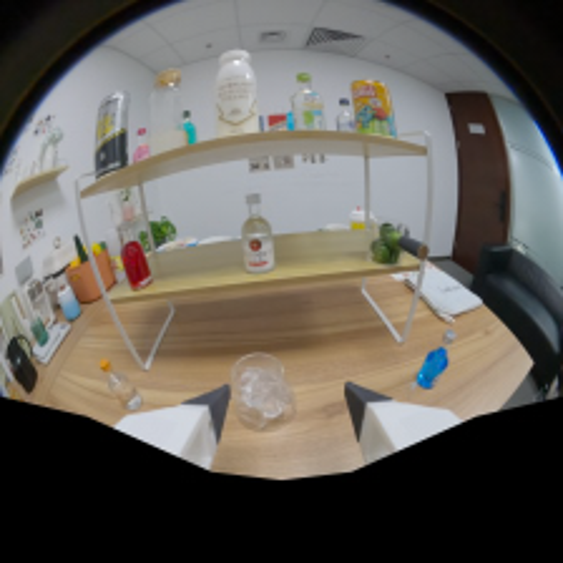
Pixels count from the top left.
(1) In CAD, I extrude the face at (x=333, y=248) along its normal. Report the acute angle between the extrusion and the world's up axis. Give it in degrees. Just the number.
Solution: 2
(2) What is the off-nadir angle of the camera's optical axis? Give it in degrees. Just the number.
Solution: 62
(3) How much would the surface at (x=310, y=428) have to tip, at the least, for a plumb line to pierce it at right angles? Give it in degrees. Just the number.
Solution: 0
